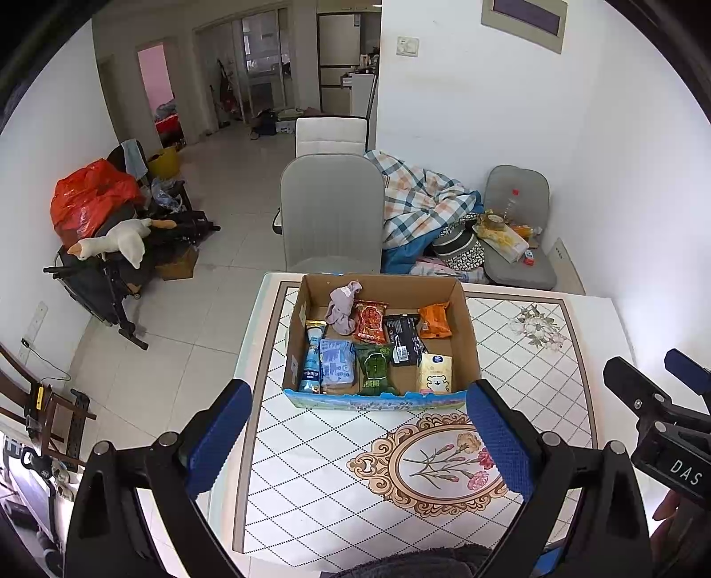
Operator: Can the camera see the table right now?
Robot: yes
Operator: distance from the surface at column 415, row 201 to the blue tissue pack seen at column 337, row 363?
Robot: Just about 86.9 cm.
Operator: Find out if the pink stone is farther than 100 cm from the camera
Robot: This photo doesn't show any pink stone.
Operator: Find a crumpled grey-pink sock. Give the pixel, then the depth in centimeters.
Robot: column 342, row 309, 55.3 cm
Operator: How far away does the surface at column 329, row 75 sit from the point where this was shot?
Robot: Maybe 261.1 cm.
